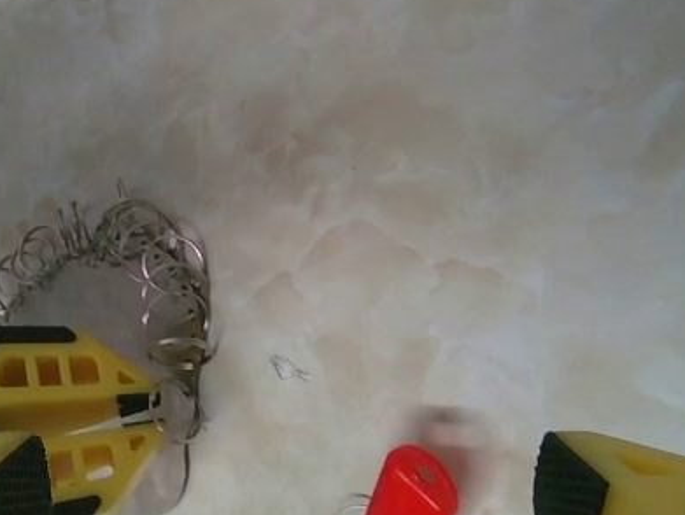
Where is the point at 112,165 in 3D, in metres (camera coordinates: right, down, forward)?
(-0.095, -0.038, 0.276)

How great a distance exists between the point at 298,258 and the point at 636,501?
152mm

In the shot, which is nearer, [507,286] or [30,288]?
[507,286]

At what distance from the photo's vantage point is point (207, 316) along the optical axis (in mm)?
243

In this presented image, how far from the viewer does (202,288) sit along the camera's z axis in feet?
0.804

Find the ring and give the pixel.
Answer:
(151, 239)

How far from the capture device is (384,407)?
20.1 centimetres

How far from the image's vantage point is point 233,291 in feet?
0.775

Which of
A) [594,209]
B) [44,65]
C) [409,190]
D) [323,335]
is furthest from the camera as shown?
[44,65]

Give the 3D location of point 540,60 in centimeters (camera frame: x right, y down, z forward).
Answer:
(4.8, -4.8, 16.7)

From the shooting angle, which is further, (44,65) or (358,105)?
(44,65)

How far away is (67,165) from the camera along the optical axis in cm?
29.7

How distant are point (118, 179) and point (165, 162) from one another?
0.102 ft

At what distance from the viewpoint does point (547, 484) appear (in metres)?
0.095

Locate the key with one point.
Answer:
[410,514]

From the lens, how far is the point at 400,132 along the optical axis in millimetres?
192

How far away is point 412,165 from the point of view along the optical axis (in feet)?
0.625

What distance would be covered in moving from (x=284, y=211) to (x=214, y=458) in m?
0.094

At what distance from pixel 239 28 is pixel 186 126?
0.137ft
